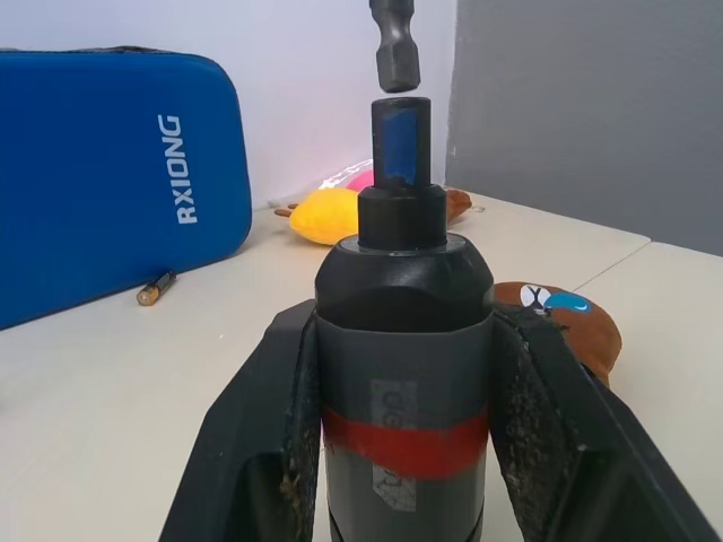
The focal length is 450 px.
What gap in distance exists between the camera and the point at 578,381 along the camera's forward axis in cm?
6.4

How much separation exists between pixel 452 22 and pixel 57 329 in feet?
2.353

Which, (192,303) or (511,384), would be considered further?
(192,303)

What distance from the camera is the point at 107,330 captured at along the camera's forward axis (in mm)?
340

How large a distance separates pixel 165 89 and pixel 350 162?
0.364 m

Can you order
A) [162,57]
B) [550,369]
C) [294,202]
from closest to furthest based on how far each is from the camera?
[550,369] → [162,57] → [294,202]

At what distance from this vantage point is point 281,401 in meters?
0.064

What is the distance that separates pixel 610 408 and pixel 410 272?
0.035 m

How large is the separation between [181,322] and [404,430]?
0.311 metres

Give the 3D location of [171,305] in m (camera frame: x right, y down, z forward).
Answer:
(-0.160, 0.027, 0.373)

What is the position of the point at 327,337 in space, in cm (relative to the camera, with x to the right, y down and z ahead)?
(-0.6, 1.1, 8.0)

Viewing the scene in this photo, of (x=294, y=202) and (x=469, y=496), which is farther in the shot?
(x=294, y=202)

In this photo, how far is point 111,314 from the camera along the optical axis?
0.360 meters

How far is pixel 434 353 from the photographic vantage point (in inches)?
2.88

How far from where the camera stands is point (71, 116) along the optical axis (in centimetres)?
31.6

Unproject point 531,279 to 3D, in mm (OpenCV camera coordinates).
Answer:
(159, 5, 418)

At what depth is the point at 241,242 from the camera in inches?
18.09

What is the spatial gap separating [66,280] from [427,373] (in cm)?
37.5

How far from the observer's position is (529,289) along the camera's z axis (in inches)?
11.46

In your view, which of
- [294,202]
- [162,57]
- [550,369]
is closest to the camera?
[550,369]

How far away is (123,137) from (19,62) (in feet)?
0.244

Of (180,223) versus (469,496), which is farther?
(180,223)

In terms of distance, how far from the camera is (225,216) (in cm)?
43.2
